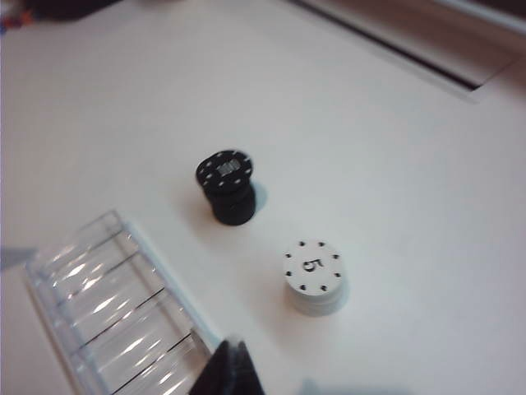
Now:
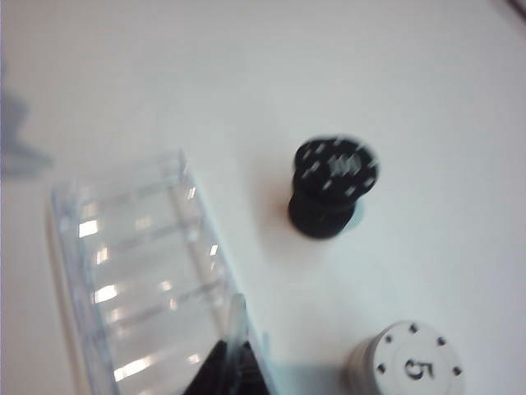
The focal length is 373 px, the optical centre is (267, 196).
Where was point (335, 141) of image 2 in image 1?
[217, 154]
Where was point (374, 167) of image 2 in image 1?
[248, 160]
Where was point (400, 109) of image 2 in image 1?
[271, 115]
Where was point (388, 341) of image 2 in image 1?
[288, 256]
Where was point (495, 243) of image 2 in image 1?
[361, 179]
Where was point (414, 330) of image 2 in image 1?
[303, 244]
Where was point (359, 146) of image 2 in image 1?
[235, 151]
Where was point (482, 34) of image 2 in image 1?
[313, 39]
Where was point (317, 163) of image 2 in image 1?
[210, 173]
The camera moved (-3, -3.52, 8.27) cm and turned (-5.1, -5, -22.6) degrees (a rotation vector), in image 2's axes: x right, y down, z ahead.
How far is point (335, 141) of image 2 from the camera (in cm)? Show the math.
Match in image 1: (217, 154)
Lens distortion: small
With the camera's turn undone = (217, 154) rotated by (5.1, 5, 22.6) degrees = (275, 111)
Disparity in x = 275 - 335 = -60 px
Pixels from centre = 275 - 267 = 8 px
Depth = (focal length * move right - pixels from centre * move ahead) / disparity = (373 * (-3) - 8 * 8.27) / (-60) = (-1119 - 66.16) / (-60) = -1185.16 / (-60) = 19.8 cm
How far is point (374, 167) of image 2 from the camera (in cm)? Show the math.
Match in image 1: (248, 160)
Lens distortion: small
With the camera's turn undone = (248, 160) rotated by (5.1, 5, 22.6) degrees = (302, 129)
Disparity in x = 302 - 374 = -72 px
Pixels from centre = 302 - 267 = 35 px
Depth = (focal length * move right - pixels from centre * move ahead) / disparity = (373 * (-3) - 35 * 8.27) / (-72) = (-1119 - 289.45) / (-72) = -1408.45 / (-72) = 19.6 cm
